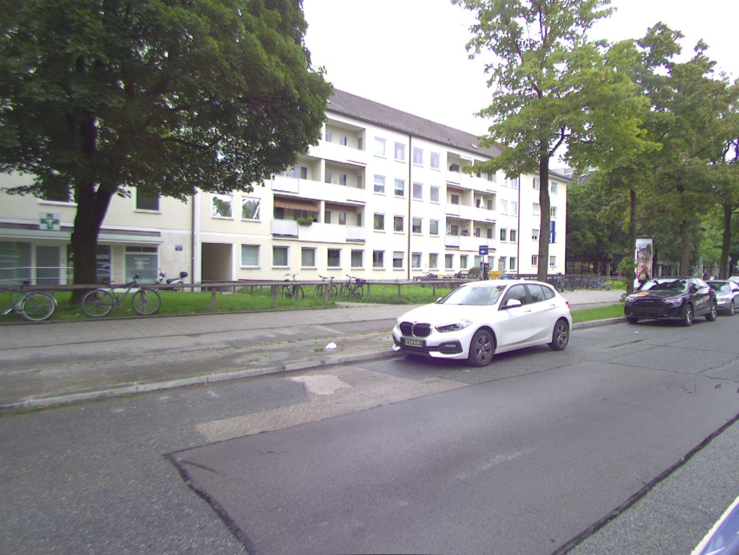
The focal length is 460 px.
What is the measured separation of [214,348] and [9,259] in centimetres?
1965

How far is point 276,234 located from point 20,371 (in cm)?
2443

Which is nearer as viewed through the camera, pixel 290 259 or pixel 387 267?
pixel 290 259

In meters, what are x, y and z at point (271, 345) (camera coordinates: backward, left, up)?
(-9.14, 1.92, -1.29)

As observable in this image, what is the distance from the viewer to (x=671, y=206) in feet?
70.1

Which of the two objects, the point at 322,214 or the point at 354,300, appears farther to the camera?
the point at 322,214

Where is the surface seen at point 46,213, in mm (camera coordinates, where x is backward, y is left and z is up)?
(-22703, 15502, 2948)

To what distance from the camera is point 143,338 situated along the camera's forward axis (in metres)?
9.29

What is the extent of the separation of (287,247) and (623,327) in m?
22.9

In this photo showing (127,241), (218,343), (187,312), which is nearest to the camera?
(218,343)

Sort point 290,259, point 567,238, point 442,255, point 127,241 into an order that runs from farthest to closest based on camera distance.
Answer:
point 567,238, point 442,255, point 290,259, point 127,241

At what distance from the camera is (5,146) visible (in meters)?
8.45

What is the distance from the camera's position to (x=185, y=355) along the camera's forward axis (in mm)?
8025

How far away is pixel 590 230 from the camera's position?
2347 inches

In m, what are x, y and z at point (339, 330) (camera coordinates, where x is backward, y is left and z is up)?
(-10.91, 0.71, -1.20)

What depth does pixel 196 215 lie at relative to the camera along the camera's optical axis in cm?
2771

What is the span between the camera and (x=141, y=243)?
84.8ft

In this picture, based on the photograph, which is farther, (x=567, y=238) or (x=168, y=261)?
(x=567, y=238)

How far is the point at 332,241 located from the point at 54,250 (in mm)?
16745

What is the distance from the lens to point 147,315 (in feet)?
39.8

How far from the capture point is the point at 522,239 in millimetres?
50325

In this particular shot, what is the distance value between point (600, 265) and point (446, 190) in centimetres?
3444

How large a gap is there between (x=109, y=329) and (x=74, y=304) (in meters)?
3.30
